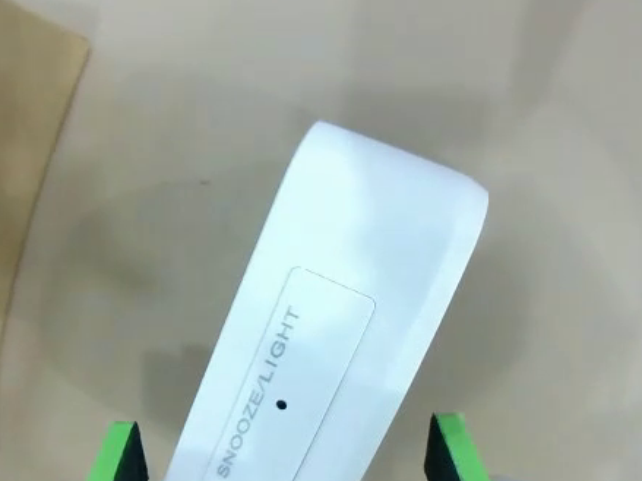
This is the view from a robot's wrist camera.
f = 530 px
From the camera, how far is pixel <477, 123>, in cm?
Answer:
18.7cm
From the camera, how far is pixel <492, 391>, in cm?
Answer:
19.3cm
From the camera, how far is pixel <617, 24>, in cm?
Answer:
18.0cm
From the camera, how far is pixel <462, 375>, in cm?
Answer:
19.3cm
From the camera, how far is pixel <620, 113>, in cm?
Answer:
18.3cm
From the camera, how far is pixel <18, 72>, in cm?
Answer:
15.6cm
